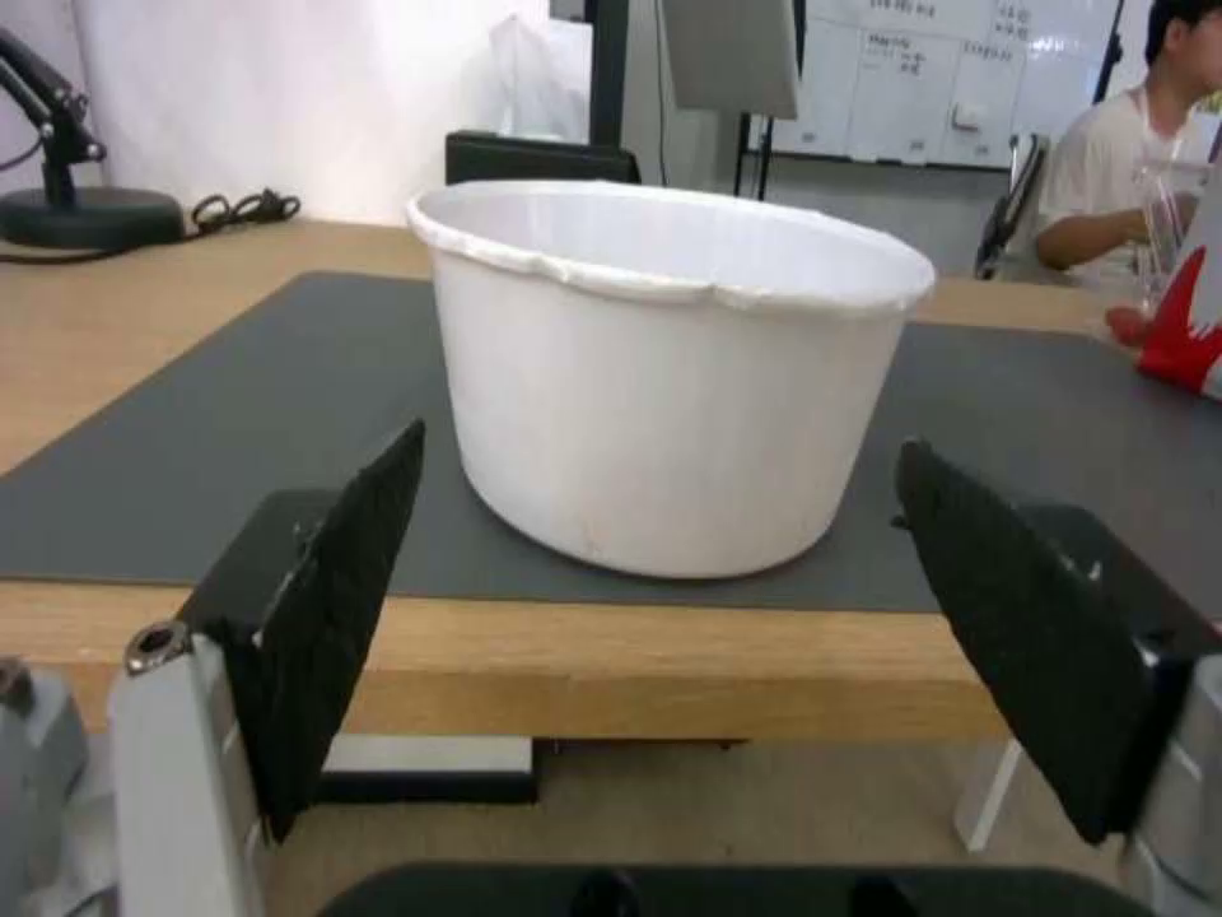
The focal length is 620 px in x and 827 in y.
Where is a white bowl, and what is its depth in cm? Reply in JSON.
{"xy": [668, 382], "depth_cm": 20.2}
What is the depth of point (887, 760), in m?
1.283
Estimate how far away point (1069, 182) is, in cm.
183.8
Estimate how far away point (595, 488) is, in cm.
22.5
